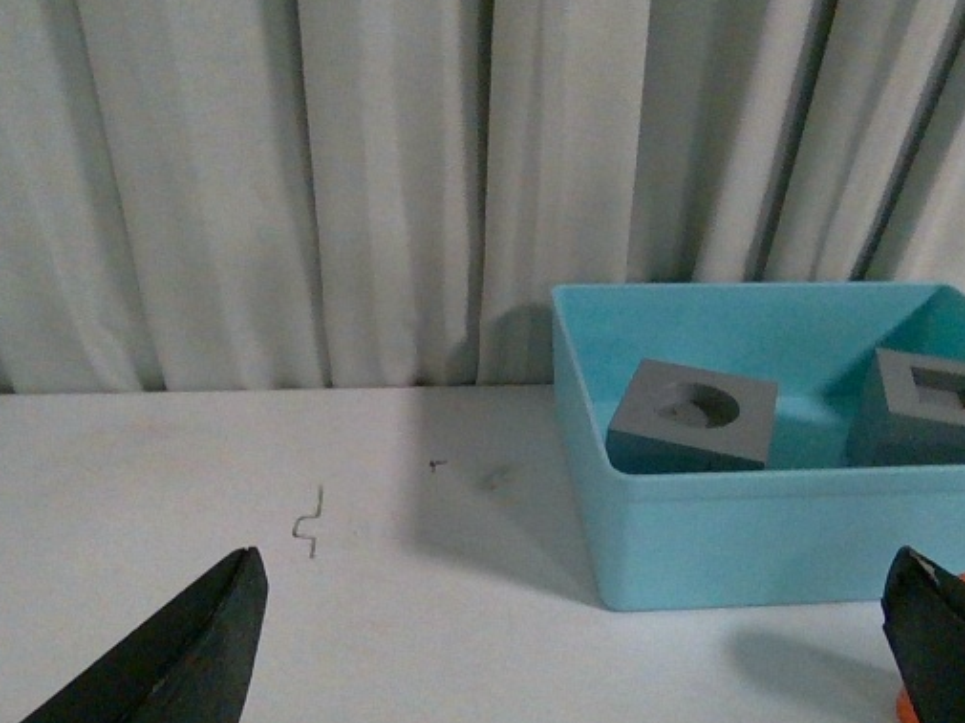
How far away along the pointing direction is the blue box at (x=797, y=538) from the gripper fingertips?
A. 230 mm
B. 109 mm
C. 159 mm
A.
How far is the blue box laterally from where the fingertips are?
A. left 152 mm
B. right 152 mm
B.
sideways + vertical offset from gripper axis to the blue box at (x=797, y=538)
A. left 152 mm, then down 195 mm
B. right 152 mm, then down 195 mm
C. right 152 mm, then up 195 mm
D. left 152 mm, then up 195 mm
B.
